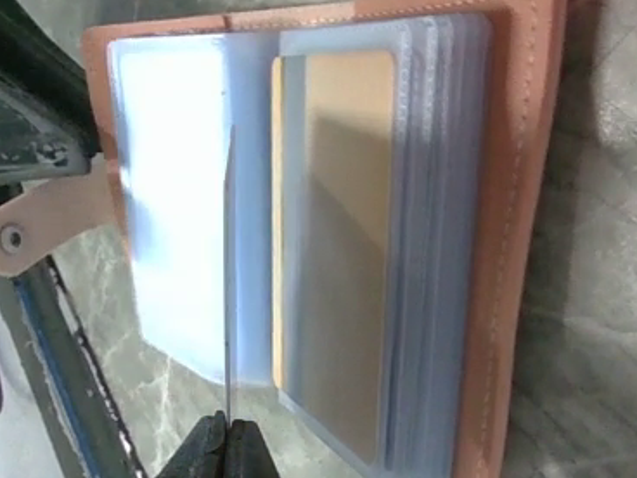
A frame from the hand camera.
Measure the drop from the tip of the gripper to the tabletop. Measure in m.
Approximately 0.05 metres.
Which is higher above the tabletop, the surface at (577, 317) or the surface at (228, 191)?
The surface at (228, 191).
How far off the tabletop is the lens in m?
Approximately 0.12 metres.
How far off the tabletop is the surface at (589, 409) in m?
Approximately 0.00 metres.
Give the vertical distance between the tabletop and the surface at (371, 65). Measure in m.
Approximately 0.02 metres.
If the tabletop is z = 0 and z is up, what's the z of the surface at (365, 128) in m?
Approximately 0.02 metres.
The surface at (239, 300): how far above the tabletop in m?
Approximately 0.02 metres.
